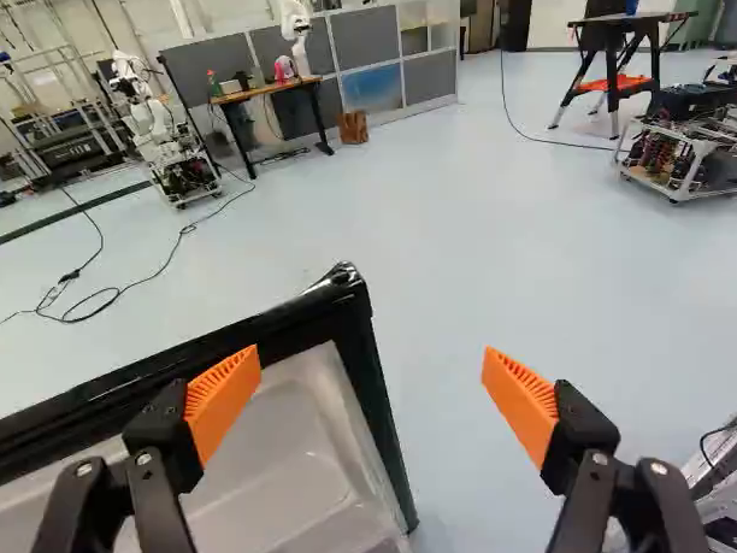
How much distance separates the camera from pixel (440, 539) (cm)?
~66.2 cm

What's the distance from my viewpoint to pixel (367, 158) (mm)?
~3023 mm

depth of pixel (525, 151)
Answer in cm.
~252.9 cm

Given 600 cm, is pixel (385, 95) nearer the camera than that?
Yes

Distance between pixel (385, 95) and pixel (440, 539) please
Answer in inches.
~166.8 in

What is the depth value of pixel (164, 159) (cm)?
~255.9 cm

